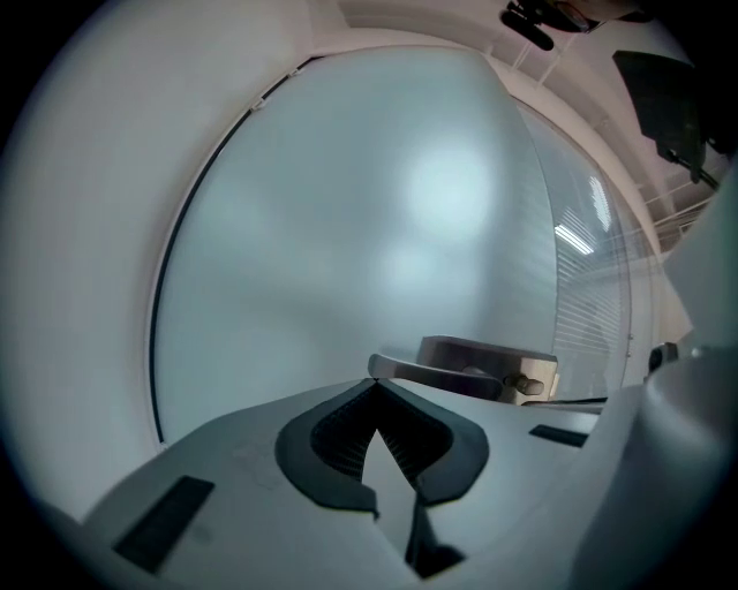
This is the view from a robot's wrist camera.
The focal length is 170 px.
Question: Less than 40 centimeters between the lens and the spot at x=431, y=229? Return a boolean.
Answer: True

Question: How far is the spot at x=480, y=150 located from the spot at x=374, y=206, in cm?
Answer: 27 centimeters.

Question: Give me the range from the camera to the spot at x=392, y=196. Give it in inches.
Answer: 11 inches.

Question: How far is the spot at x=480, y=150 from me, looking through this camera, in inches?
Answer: 10 inches.

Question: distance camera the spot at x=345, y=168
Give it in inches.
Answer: 11 inches.

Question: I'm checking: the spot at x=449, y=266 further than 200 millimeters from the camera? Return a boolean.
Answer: True

